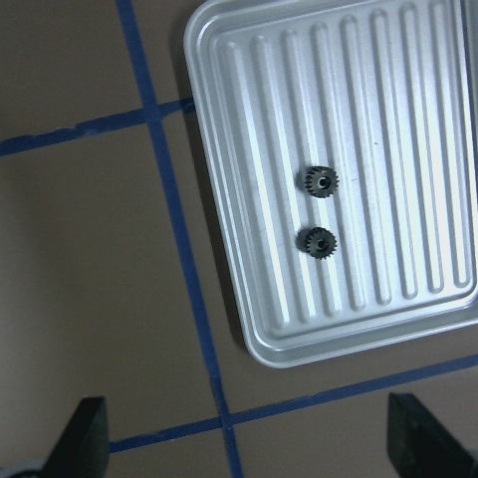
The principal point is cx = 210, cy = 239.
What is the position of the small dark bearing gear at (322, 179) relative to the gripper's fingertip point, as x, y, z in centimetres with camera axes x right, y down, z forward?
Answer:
[6.7, -9.9, 16.4]
